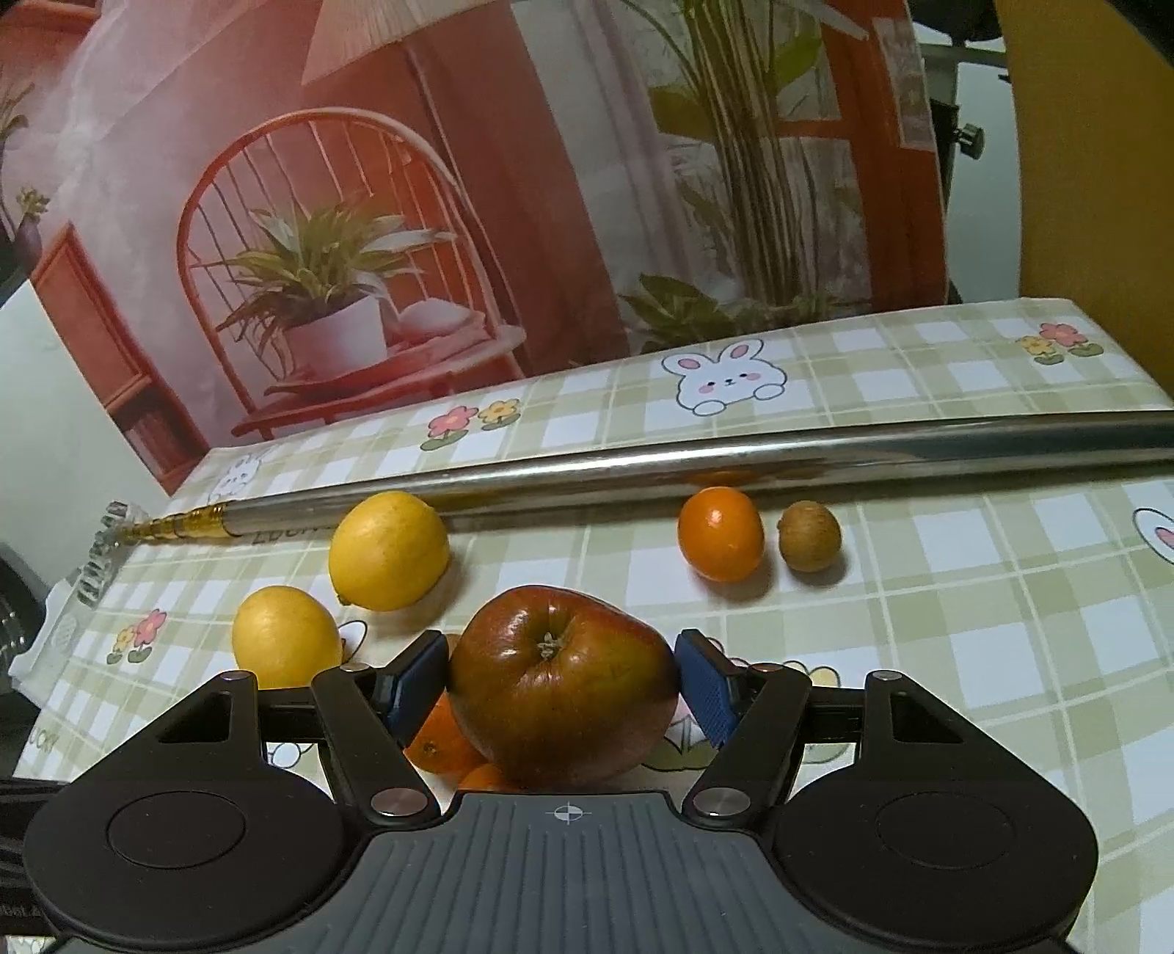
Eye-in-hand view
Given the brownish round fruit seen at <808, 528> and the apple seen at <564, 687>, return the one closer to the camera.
the apple
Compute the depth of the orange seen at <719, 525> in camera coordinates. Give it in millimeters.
roughly 209 millimeters
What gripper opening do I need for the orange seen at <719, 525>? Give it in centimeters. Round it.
roughly 4 centimeters
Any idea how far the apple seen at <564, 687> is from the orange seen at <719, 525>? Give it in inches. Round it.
roughly 4 inches
